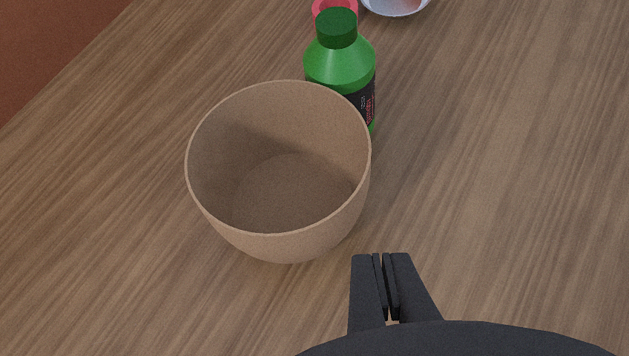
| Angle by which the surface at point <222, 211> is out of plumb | 18 degrees |
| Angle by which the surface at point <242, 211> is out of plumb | 90 degrees |
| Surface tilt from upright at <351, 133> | 5 degrees |
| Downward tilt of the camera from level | 58 degrees |
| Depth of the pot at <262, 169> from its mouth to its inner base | 77 mm |
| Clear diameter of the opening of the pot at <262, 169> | 124 mm |
